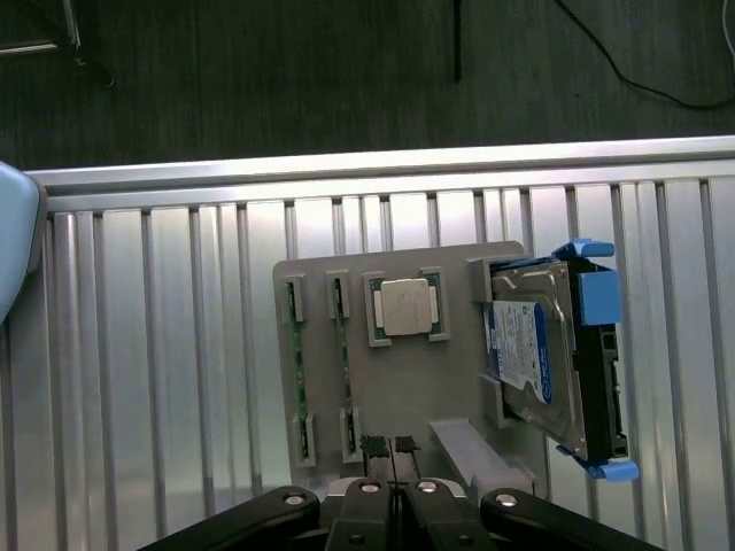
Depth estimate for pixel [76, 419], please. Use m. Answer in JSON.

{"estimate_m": 0.37}

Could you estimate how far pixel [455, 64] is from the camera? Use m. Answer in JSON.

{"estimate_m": 1.25}

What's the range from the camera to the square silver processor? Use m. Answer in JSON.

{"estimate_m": 0.36}

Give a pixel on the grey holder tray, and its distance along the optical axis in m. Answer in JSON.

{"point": [447, 392], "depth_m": 0.37}

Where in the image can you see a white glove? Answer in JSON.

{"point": null}

